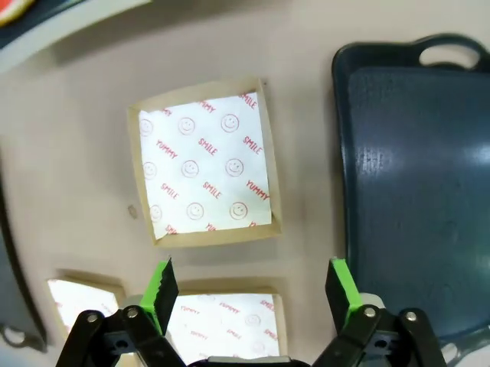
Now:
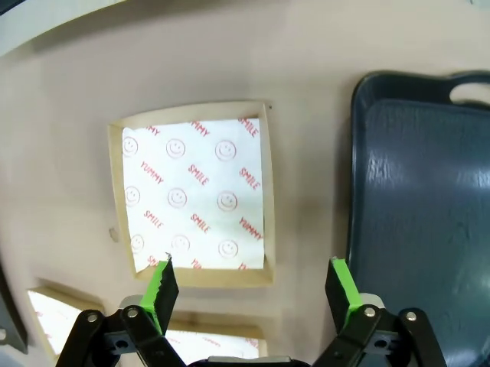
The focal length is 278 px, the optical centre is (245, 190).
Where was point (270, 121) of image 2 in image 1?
[266, 96]
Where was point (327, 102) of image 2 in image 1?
[313, 74]
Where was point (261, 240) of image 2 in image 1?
[267, 199]
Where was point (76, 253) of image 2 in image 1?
[96, 235]
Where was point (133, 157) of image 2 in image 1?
[149, 137]
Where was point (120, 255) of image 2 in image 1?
[139, 230]
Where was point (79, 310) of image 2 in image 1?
[100, 290]
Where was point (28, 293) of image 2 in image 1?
[48, 283]
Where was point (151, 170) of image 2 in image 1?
[165, 147]
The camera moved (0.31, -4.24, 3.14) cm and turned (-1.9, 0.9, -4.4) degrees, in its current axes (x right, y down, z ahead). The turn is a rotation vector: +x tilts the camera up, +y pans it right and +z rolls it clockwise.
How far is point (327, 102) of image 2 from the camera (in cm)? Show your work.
Same point in image 1: (313, 74)
Lens distortion: too large to triangulate
Estimated depth ≈ 21.6 cm
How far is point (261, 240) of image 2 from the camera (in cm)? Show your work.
Same point in image 1: (267, 199)
Lens distortion: small
With the camera's turn undone = (267, 199) rotated by (1.9, -0.9, 4.4) degrees = (262, 191)
Parallax in y = 191 - 240 = -49 px
Pixels from centre = 191 - 190 = 1 px
Depth = (focal length * move down - pixels from centre * move ahead) / parallax = (278 * (-4.24) - 1 * 3.14) / (-49) = (-1178.72 - 3.14) / (-49) = -1181.86 / (-49) = 24.1 cm
